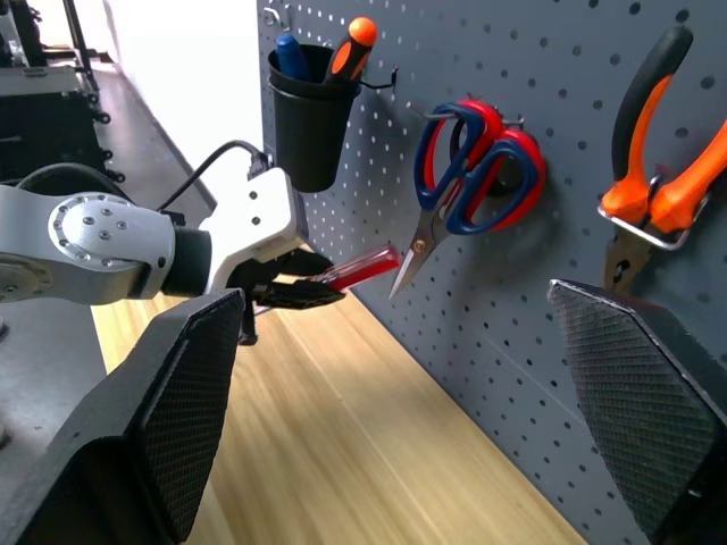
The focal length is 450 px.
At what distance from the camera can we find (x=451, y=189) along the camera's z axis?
309 millimetres

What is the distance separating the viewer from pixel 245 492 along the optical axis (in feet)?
1.23

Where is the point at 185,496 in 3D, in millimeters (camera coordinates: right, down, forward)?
(-27, 36, 70)

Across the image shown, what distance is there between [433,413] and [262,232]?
0.893 feet

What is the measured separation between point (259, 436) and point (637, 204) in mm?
356

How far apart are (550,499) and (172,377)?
0.41 m

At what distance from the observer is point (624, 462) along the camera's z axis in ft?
0.25

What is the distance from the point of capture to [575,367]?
0.09 meters

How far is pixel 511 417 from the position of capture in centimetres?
39.0

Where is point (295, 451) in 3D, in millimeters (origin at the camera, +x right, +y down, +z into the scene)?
(-57, 164, 407)

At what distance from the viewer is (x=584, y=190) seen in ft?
0.87

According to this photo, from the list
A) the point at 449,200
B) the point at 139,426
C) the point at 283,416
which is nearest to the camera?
the point at 139,426

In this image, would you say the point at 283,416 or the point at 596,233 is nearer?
the point at 596,233

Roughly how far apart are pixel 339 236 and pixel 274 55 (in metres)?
0.24

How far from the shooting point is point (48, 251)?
23.4cm

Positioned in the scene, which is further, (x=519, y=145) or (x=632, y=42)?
(x=519, y=145)

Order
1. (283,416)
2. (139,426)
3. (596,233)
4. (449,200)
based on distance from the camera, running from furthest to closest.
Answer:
(283,416), (449,200), (596,233), (139,426)

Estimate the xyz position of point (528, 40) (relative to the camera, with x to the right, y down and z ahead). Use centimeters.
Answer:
(10.3, -14.0, 27.0)

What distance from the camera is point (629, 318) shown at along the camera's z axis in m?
0.08

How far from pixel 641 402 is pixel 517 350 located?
302 millimetres

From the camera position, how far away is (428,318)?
0.46 m

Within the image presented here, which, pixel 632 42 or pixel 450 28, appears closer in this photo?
pixel 632 42
